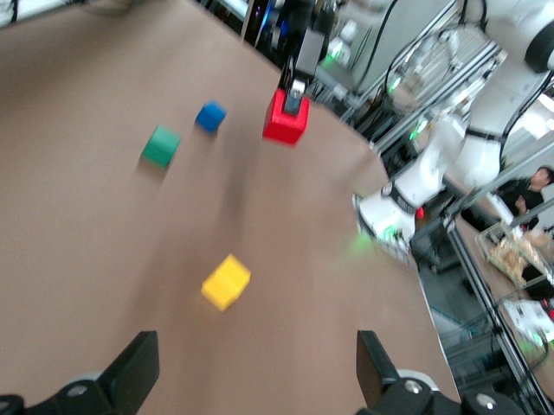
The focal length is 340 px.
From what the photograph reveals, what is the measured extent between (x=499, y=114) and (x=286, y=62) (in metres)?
0.574

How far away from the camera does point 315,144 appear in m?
1.248

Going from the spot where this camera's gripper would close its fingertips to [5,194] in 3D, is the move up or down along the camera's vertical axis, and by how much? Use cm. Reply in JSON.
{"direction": "up", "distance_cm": 8.5}

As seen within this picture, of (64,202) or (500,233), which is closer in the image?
(64,202)

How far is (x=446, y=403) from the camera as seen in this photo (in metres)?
0.103

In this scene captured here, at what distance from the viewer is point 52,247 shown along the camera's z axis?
1.431 ft

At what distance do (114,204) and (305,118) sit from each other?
0.348m

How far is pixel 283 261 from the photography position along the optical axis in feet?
2.351

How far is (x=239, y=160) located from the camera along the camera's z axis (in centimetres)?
85.1

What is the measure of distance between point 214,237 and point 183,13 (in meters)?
1.016

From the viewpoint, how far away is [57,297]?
1.331 feet

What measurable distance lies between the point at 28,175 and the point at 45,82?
23.1 cm

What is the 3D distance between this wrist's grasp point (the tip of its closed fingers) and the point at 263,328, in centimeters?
43.0

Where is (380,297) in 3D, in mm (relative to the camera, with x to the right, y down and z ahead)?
(262, 226, 871)

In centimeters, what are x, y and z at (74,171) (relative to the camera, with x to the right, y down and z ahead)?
(-32.6, -6.3, 52.7)

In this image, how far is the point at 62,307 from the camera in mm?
403

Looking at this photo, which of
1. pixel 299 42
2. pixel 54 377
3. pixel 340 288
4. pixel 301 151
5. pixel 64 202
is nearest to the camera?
pixel 54 377

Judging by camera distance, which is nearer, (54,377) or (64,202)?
(54,377)

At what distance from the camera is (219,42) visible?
4.189ft

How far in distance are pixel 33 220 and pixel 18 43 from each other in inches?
15.87

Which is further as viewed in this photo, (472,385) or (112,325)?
(472,385)

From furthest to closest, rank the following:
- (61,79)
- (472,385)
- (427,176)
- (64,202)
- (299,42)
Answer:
1. (472,385)
2. (427,176)
3. (61,79)
4. (299,42)
5. (64,202)

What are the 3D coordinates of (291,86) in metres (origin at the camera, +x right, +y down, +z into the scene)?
(0.019, -0.207, 0.557)

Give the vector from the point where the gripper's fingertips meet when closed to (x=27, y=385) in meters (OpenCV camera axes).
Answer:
(-0.247, 0.115, 0.176)

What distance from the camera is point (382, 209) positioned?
107.0 cm

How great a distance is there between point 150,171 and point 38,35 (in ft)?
1.216

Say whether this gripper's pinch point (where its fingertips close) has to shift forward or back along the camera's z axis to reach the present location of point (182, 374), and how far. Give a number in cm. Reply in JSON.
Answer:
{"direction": "forward", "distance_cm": 27.7}
